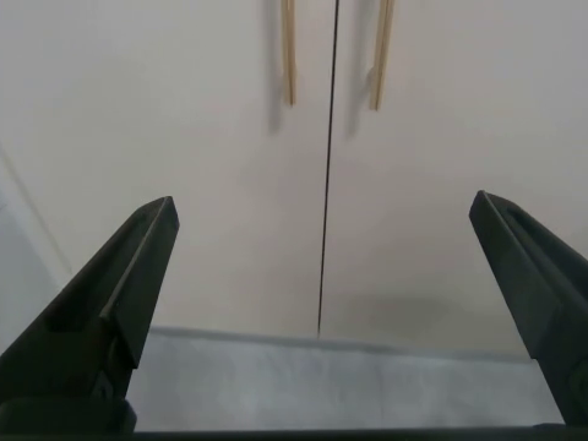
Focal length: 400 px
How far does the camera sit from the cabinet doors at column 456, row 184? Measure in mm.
approx. 458 mm

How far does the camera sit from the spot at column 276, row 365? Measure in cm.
approx. 80.5 cm

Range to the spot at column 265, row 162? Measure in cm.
approx. 45.4 cm

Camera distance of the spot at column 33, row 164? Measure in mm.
approx. 472 mm

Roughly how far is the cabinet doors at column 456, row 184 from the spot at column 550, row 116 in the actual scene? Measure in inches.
approx. 4.5 in

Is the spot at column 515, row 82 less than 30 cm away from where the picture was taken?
no

